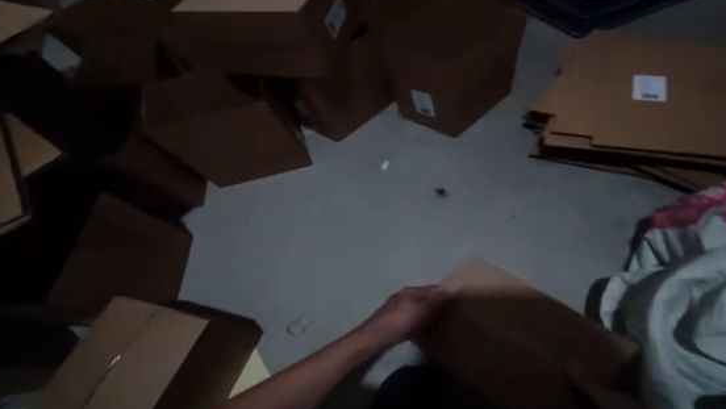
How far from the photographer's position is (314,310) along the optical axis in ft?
2.442

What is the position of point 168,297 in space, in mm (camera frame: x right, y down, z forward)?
(-353, 224, 793)

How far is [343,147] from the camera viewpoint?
3.036 ft

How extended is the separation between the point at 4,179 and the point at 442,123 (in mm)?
701

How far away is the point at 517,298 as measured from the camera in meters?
0.483

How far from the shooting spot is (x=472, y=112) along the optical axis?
83.0cm

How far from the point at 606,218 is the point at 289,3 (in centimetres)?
67.5

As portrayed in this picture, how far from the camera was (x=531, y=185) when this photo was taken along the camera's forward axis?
762 mm

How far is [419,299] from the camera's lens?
0.502 metres

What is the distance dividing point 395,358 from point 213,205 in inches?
21.83

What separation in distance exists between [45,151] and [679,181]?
3.113 feet

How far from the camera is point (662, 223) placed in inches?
22.66

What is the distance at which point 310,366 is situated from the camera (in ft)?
1.357

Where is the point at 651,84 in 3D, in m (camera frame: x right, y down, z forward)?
(0.518, -0.287, 0.685)

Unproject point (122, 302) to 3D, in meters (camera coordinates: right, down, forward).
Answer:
(-0.329, 0.178, 0.602)

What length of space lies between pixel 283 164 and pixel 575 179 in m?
0.584

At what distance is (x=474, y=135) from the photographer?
2.793ft

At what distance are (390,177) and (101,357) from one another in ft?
1.921
